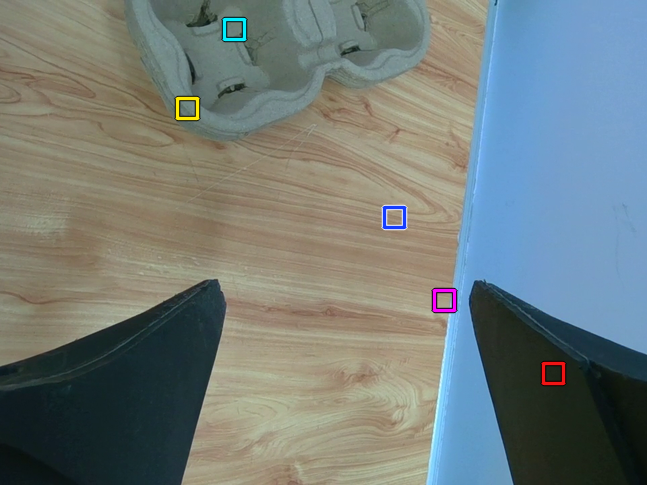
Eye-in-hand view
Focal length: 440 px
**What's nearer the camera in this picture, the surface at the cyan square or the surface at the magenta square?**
surface at the cyan square

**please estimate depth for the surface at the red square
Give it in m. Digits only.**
0.087

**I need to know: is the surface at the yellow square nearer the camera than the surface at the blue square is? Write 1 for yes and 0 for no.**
1

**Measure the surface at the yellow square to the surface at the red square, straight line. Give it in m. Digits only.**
0.221

